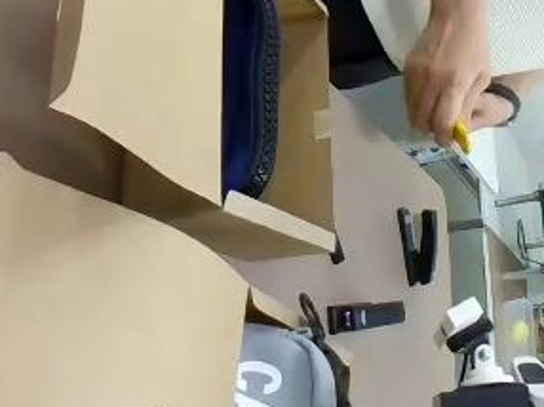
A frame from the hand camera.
Point (446,261) is at a depth of 1215 mm.
The depth of point (158,246) is 389 mm.
When point (242,134) and point (23,219) are compared by distance to the camera, the closer is point (23,219).
Looking through the camera, point (31,63) is about 433 mm away.
The 3D distance between point (242,134) and point (312,348) comes to 164 mm.
In camera coordinates, point (42,77) has a depth of 441 mm.
From where the picture was taken, point (312,348) is about 497 mm away.
Measured point to point, point (23,219) and point (42,77) are 150 mm apart.
